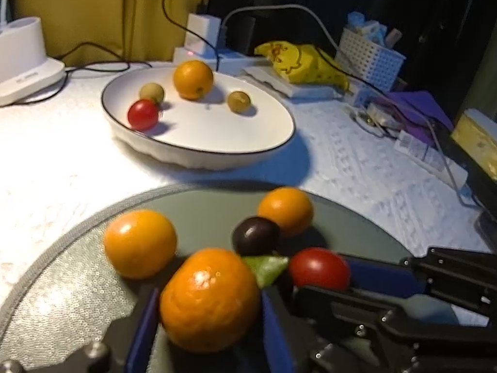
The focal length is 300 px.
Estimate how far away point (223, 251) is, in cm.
12.1
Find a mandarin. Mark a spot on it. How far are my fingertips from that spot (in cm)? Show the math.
Where the fingertips would meet: pixel (206, 298), depth ≈ 13.1 cm
Mandarin: pixel (210, 299), depth ≈ 10.4 cm
Forward = object depth − fingertip depth = 10.4 − 13.1 = -2.7 cm
Right of the fingertips ≈ 0.1 cm
Down from the fingertips ≈ -0.7 cm
Distance = √(forward² + right² + down²) = √((-2.7)² + 0.1² + (-0.7)²) = 2.8 cm
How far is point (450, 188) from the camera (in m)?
0.32
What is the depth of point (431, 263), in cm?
13.0
